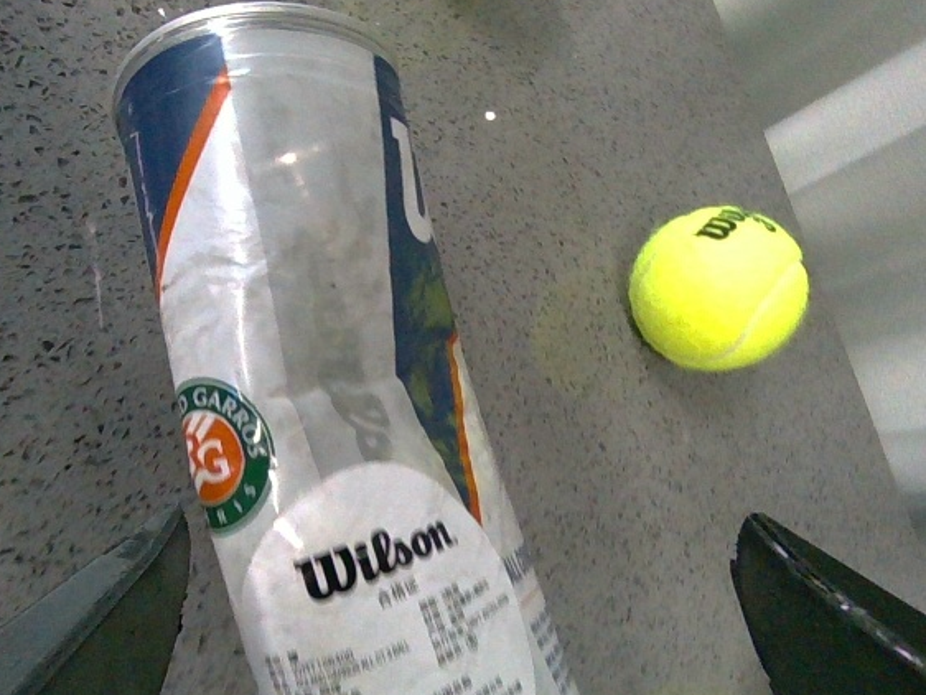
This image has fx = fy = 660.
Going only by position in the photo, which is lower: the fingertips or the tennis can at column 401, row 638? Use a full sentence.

The tennis can at column 401, row 638 is lower in the photo.

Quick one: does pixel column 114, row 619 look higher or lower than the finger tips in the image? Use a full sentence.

In the image, pixel column 114, row 619 appears lower than the finger tips.

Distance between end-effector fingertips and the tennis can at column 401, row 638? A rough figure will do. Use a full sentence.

The straight-line distance between the gripper tips and the tennis can at column 401, row 638 is 2 centimeters.

